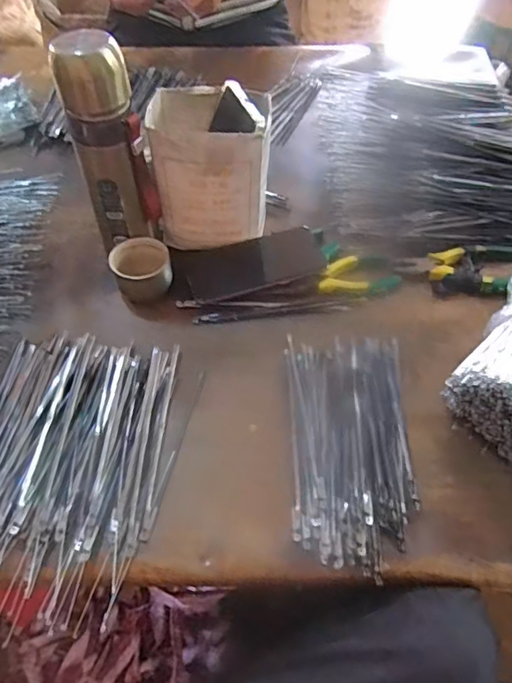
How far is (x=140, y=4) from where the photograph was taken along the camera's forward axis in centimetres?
82.4

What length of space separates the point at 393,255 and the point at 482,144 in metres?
0.184

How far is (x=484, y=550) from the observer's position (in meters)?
0.430

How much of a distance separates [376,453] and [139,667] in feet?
1.942

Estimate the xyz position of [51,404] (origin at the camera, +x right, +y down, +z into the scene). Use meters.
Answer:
(-0.193, 0.059, 0.494)

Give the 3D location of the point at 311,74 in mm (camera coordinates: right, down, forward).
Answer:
(92, -437, 858)

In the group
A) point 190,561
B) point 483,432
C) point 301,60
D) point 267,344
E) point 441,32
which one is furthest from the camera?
point 441,32

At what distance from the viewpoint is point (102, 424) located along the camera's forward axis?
484 mm

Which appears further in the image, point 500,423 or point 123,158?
point 123,158

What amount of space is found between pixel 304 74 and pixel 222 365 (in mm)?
582

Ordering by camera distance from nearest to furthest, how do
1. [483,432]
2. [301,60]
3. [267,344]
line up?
[483,432]
[267,344]
[301,60]

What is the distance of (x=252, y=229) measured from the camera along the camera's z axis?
0.605 m

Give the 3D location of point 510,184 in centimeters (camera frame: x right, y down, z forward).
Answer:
(31.1, -19.2, 63.9)

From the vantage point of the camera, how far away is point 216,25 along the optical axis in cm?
98.1

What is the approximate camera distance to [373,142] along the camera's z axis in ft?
2.109

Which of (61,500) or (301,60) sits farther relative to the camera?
(301,60)

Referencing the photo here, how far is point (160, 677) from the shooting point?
33.49 inches

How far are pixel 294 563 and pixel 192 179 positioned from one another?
38.0 cm

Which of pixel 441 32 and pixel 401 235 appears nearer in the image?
pixel 401 235

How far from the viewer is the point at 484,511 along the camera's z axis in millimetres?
449

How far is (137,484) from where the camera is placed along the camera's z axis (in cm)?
45.6

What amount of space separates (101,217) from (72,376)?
175 millimetres

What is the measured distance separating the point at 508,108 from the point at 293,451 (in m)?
0.582
